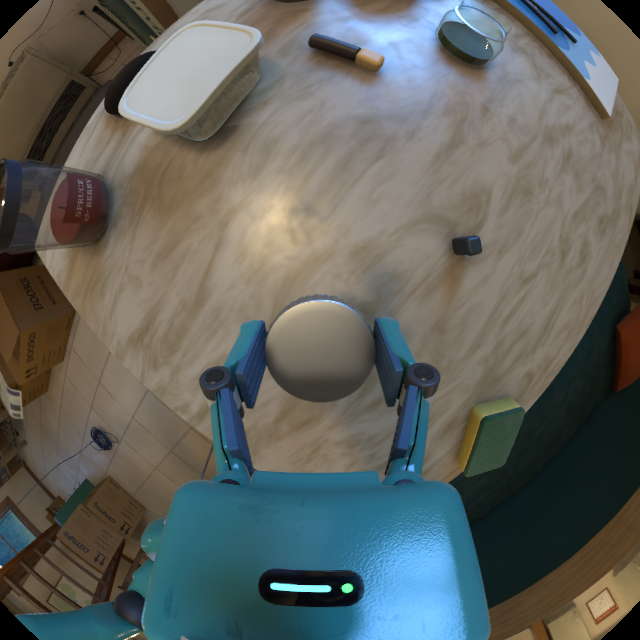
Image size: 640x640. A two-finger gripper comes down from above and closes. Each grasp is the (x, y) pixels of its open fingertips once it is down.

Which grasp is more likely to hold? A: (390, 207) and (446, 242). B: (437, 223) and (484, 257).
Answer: B

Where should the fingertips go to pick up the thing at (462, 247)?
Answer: [[457, 218], [462, 273]]

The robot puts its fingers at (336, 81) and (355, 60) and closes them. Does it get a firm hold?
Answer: No

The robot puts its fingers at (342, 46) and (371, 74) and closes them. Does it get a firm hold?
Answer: No

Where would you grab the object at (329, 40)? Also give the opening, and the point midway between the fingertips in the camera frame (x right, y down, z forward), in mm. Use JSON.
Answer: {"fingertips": [[345, 74], [355, 43]], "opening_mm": 51, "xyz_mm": [29, -249, 151]}

